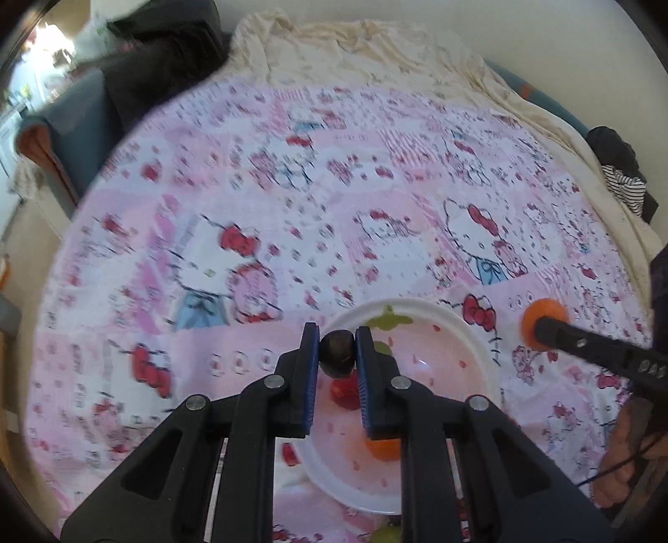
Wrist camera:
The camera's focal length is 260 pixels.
Q1. What is the distance between the camera and the small dark fruit at pixel 337,353 in mm?
A1. Maybe 111 millimetres.

Q2. Give me the depth of the patterned pink bedsheet at pixel 251,209. Use mm.
A2. The patterned pink bedsheet at pixel 251,209 sits about 277 millimetres away.

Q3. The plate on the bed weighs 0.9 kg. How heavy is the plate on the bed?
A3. 0.9 kg

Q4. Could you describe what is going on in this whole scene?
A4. A black gripper is holding a small dark, rounded object above a white plate on a bed. The bed has a pink and white cartoon-patterned sheet, and the plate holds several colorful fruit-like items. On the right, a hand is beside another black device with an orange round object at its tip.

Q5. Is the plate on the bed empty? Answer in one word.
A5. No

Q6. Point 267,126 — depth in mm?
A6. Depth: 387 millimetres.

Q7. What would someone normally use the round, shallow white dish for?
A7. It is normally used for holding or serving food.

